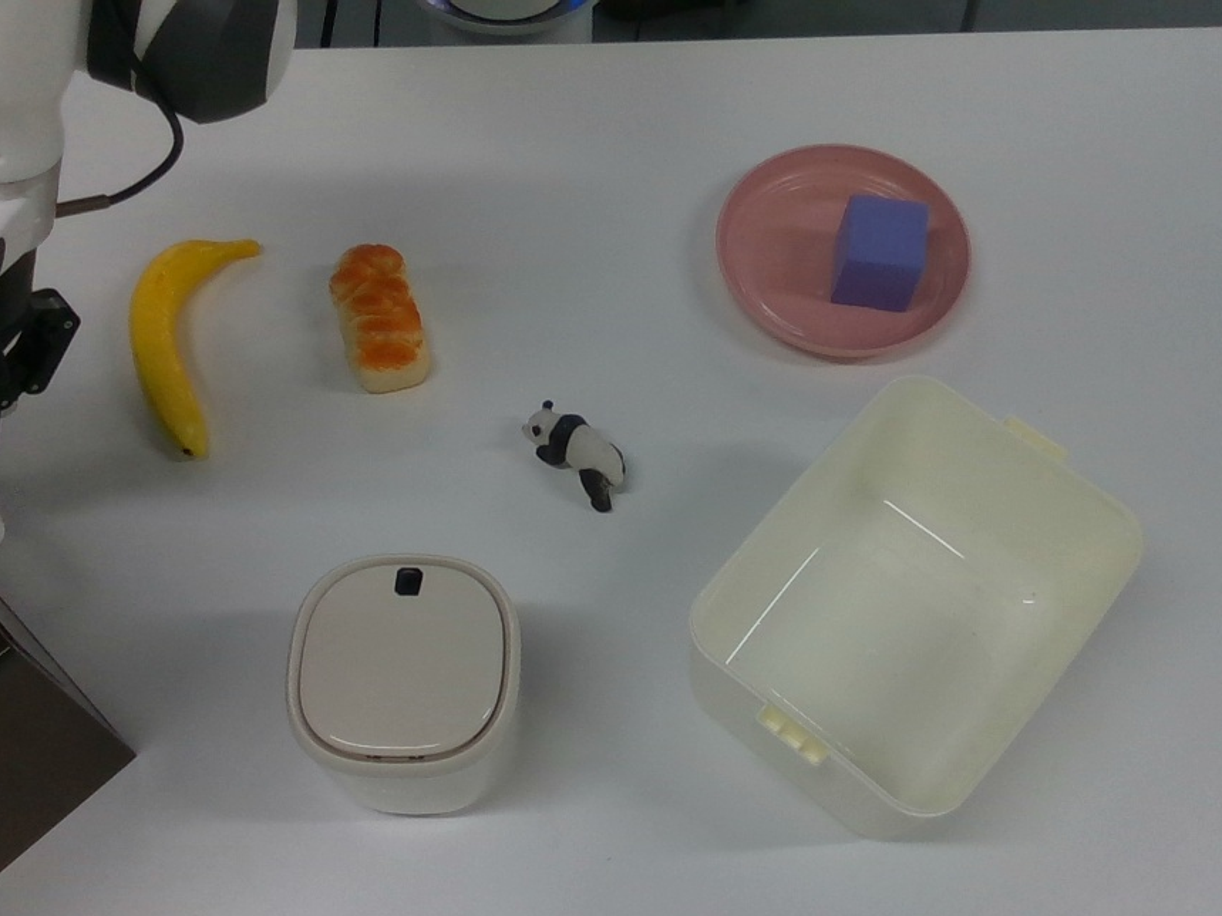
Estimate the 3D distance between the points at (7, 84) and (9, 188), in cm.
5.6
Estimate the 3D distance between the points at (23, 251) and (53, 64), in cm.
10.0
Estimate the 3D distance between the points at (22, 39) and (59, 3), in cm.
2.2
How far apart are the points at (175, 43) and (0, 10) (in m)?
0.100
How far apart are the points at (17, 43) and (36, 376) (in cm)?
25.4
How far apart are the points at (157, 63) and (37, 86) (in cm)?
7.5
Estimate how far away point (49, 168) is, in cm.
60.3
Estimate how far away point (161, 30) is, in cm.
60.6
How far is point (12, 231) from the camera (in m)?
0.593
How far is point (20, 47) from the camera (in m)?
0.536
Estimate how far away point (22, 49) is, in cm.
53.7
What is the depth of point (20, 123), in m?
0.567
